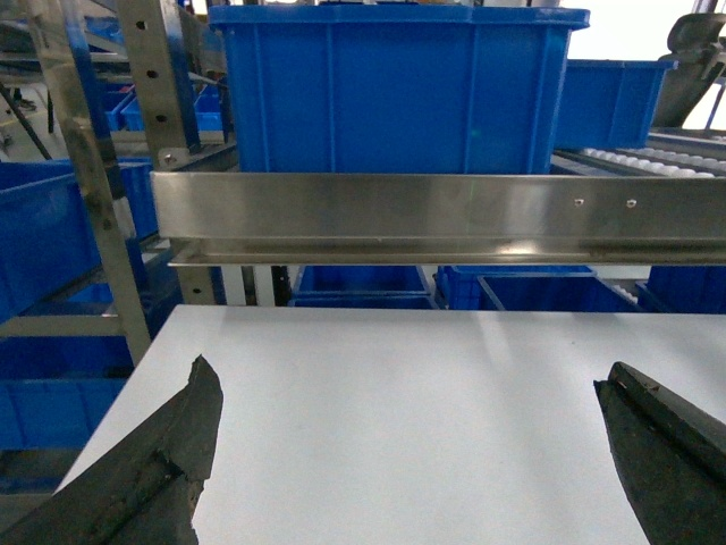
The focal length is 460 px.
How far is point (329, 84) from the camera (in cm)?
44.8
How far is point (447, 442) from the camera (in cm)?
40.7
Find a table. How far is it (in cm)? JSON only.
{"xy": [397, 421], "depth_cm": 42.8}
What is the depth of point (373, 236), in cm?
49.8
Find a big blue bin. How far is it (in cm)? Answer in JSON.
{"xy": [397, 92], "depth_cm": 45.2}
